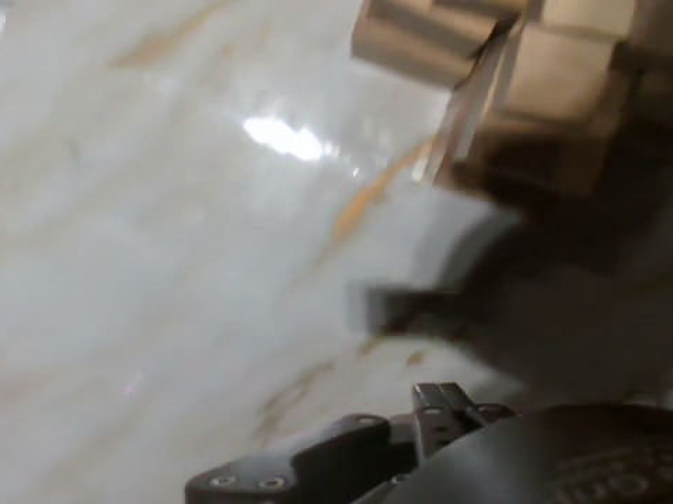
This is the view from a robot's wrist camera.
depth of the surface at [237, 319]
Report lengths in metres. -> around 0.375 metres
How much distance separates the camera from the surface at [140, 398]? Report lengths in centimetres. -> around 38.5 centimetres
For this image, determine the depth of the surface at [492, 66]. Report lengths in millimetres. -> around 254 millimetres
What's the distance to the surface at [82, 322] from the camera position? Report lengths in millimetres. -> around 379 millimetres
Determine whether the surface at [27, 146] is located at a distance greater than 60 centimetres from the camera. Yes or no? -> no
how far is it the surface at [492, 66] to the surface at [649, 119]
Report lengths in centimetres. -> around 8.5 centimetres
